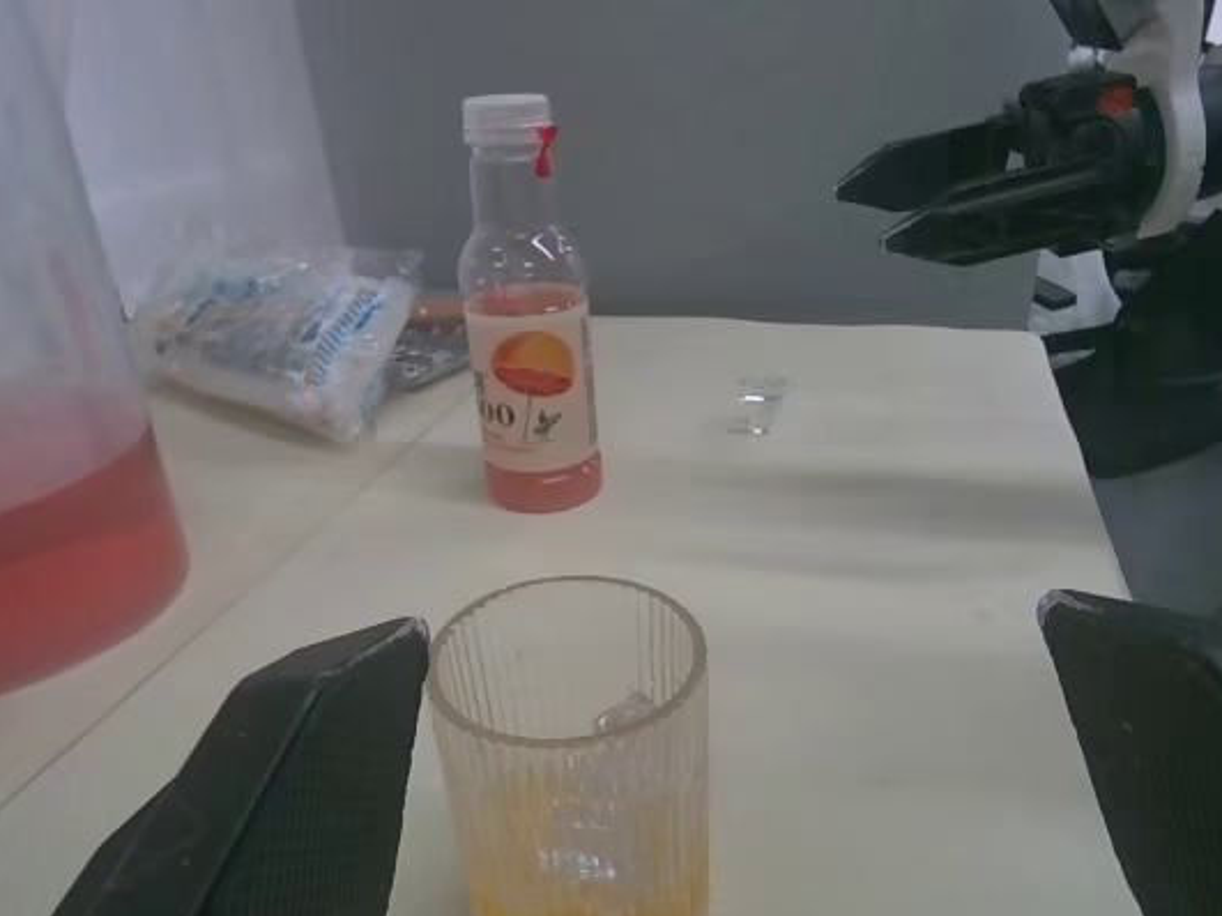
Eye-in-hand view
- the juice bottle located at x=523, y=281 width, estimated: 6cm
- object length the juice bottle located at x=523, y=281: 20cm
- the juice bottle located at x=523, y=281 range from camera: 43cm
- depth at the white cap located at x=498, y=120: 41cm
